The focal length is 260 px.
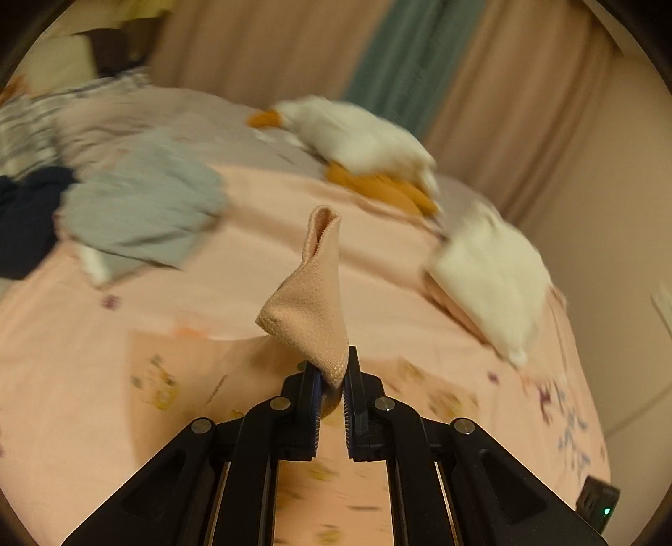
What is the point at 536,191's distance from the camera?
111.4 centimetres

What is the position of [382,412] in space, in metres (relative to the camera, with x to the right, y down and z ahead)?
(0.015, 0.039, 0.073)

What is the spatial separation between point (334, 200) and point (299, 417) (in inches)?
17.66

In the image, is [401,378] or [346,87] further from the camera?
[346,87]

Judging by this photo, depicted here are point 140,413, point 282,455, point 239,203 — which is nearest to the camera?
point 282,455

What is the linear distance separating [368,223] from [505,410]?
432mm

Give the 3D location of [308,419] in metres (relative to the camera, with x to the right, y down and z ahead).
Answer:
(-0.008, 0.040, 0.072)

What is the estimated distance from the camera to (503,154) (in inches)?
39.91

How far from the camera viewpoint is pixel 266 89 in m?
0.864

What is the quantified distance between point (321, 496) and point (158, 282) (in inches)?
13.25

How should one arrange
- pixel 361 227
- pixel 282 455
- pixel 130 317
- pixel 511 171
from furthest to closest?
pixel 511 171, pixel 361 227, pixel 130 317, pixel 282 455

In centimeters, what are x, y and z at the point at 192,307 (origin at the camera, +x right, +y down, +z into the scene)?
(-18.6, 2.5, 30.3)

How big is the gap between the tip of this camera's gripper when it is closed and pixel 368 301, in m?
0.301

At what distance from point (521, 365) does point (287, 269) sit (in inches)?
20.76

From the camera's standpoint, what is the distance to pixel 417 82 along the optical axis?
32.19 inches

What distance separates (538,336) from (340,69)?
1208mm

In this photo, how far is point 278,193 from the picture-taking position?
1.433 feet

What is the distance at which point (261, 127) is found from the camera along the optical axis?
75.3 cm

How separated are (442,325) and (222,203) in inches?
17.40

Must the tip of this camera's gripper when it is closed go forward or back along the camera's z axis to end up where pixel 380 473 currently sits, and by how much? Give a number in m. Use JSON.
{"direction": "forward", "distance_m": 0.100}

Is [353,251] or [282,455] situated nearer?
[282,455]

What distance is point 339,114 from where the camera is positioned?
620mm

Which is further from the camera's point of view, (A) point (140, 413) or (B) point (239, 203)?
(B) point (239, 203)

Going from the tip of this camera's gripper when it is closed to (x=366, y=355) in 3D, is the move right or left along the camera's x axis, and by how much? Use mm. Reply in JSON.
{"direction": "right", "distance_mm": 45}

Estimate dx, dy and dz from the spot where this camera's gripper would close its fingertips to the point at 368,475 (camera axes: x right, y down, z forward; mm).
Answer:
(37, 168, 95)

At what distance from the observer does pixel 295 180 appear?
1.464ft

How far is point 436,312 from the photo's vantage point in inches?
18.50
